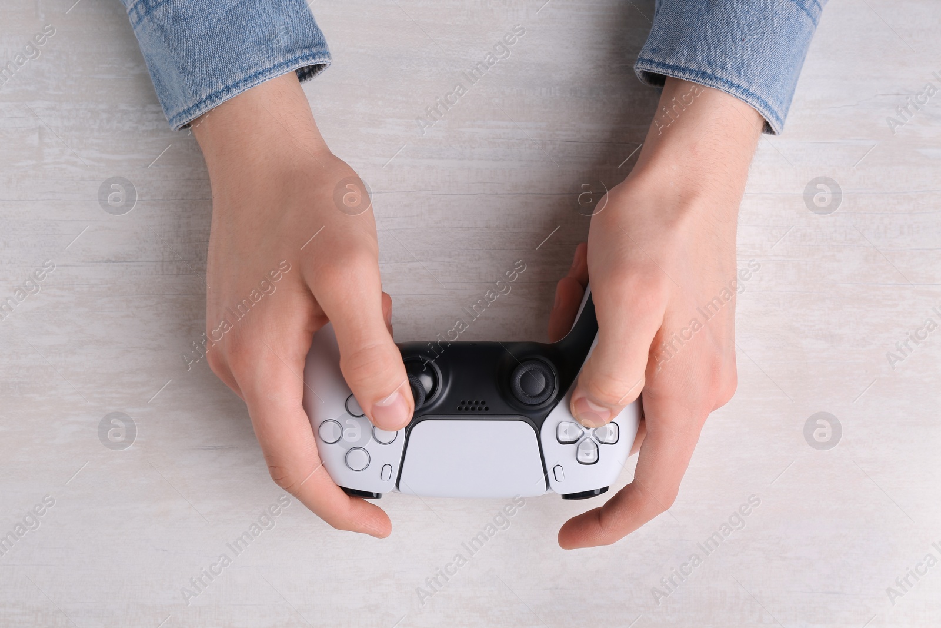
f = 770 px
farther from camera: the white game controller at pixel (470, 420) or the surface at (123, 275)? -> The surface at (123, 275) is more distant.
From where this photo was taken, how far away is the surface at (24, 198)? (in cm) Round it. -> Its depth is about 43 centimeters.
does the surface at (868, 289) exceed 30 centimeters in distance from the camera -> yes
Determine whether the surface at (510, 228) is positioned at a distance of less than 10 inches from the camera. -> no
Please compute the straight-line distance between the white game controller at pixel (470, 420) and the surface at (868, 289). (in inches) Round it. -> Roughly 10 inches.
